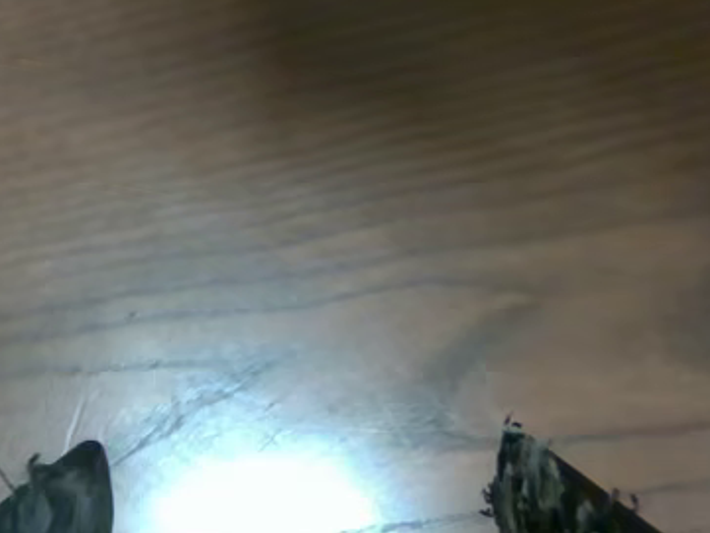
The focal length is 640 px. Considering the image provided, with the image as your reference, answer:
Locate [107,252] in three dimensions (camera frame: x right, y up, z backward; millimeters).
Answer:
(-75, 4, -186)

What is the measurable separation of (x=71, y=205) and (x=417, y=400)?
0.399 feet

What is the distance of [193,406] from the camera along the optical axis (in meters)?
0.20

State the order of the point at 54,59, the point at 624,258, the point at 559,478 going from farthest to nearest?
the point at 624,258 > the point at 54,59 > the point at 559,478

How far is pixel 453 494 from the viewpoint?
8.20 inches

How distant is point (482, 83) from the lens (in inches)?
7.59

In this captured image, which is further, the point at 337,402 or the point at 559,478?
the point at 337,402

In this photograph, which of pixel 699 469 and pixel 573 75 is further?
pixel 699 469

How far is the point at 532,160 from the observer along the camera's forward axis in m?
0.20

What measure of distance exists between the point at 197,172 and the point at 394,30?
70 millimetres

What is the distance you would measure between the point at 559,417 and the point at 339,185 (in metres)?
0.10

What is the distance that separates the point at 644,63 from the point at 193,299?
0.495ft

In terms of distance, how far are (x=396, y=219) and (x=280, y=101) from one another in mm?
49

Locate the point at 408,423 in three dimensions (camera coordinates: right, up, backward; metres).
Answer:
(0.016, -0.050, -0.203)

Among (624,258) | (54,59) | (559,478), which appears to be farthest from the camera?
(624,258)

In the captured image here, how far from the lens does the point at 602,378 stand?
0.21m

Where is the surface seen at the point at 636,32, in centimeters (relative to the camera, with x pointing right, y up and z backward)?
(8.2, 6.8, -19.6)

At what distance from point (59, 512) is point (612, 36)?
0.19 m

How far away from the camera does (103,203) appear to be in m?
0.18

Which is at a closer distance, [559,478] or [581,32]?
[559,478]

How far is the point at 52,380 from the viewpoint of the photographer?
7.43 inches

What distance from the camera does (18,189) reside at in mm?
180

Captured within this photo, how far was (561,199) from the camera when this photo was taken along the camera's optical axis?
0.20 meters
